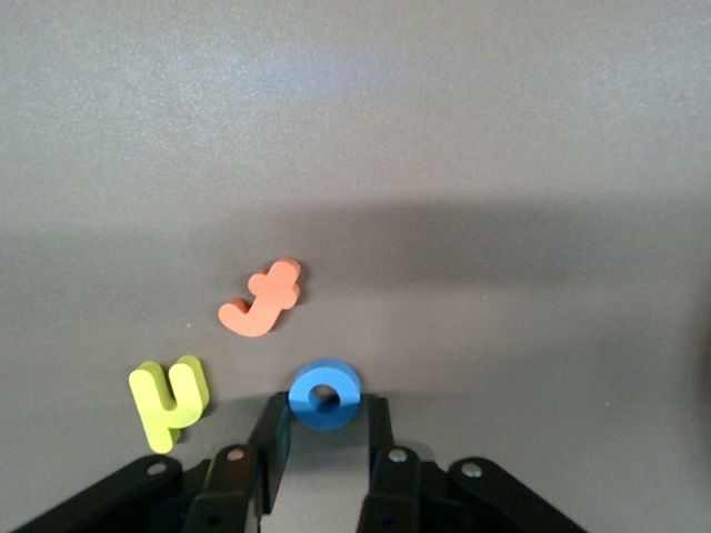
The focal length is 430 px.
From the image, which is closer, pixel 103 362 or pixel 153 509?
pixel 153 509

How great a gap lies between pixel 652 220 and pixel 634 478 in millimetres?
101

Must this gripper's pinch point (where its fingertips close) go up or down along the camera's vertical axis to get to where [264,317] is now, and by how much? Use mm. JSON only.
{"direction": "up", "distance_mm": 43}

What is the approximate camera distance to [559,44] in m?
0.133

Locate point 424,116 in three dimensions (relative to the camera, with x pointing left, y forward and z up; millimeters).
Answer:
(-21, 137, 49)

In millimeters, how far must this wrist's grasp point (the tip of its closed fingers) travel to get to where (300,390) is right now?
24

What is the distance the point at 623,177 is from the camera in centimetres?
14.1

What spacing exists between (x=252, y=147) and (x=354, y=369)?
8.5 centimetres

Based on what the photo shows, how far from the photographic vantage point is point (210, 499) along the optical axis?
9.4 centimetres

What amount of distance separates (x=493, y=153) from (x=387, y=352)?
7.7cm

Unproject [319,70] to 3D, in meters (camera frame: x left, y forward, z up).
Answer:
(0.012, 0.134, 0.062)

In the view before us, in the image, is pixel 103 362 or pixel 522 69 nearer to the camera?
pixel 522 69

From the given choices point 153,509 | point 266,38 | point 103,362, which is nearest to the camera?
point 153,509

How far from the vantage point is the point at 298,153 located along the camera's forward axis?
0.140 m

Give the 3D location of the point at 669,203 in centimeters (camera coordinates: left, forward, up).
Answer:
(-10.5, 14.3, 2.2)

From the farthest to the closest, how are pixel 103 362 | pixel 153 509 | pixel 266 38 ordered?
pixel 103 362 > pixel 266 38 > pixel 153 509

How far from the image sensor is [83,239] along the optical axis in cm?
14.6

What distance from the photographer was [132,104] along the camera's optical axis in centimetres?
13.6

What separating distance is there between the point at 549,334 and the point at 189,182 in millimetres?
135

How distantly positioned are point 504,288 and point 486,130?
0.176 feet

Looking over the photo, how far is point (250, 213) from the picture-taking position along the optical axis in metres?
0.144

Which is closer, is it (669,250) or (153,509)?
(153,509)

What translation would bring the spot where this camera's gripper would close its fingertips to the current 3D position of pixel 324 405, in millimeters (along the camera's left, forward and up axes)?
(1, -10, 10)

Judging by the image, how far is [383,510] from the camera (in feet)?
0.295

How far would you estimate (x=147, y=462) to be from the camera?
0.112 meters

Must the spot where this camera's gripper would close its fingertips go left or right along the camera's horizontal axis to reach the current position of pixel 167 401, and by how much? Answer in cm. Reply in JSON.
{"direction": "left", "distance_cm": 5.8}

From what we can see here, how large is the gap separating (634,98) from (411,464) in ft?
0.432
